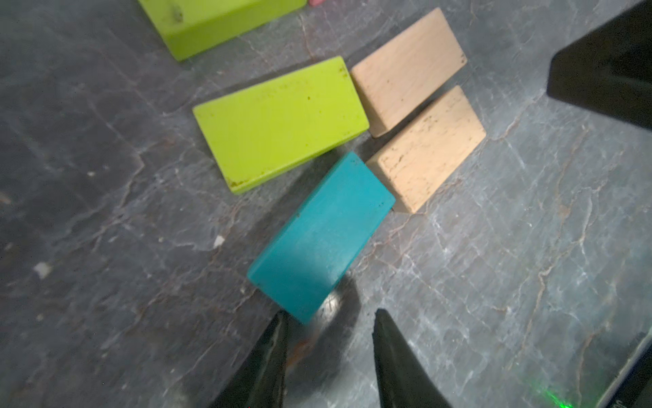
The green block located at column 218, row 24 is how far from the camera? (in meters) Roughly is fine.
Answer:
The camera is 0.08 m from the green block located at column 218, row 24.
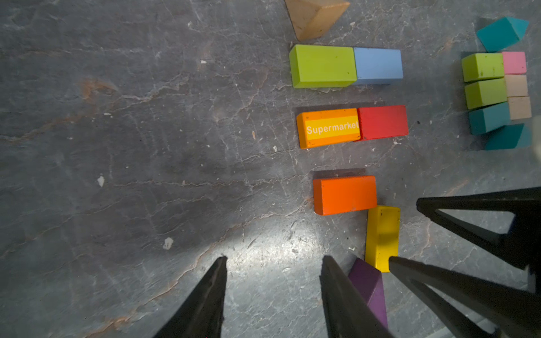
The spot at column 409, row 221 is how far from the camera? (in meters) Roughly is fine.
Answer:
The camera is 0.22 m from the spot at column 409, row 221.
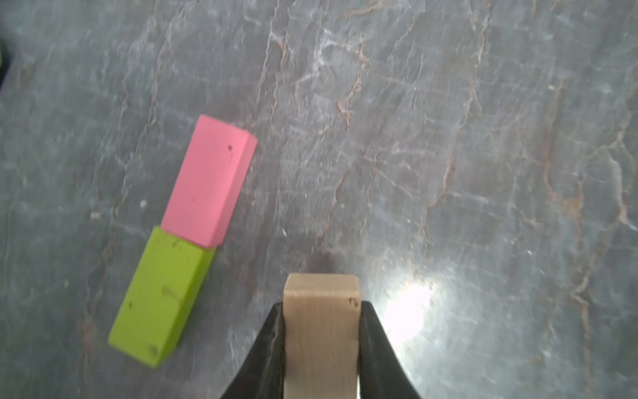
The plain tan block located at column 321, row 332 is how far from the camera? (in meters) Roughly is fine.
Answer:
The camera is 0.09 m from the plain tan block located at column 321, row 332.
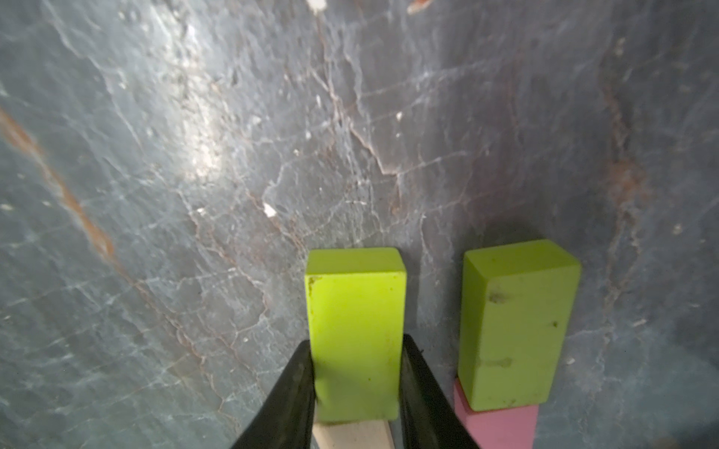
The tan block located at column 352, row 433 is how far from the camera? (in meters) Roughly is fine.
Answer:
The camera is 0.10 m from the tan block located at column 352, row 433.
